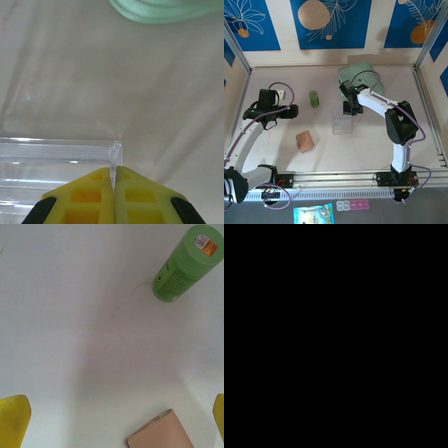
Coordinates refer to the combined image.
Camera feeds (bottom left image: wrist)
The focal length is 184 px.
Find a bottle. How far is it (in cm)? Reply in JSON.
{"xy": [188, 264], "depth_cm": 19.9}
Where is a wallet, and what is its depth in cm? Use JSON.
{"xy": [160, 433], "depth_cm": 23.1}
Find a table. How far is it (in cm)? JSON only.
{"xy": [62, 340], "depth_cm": 25.8}
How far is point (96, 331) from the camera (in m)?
0.267
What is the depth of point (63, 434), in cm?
23.5
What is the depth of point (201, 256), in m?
0.190
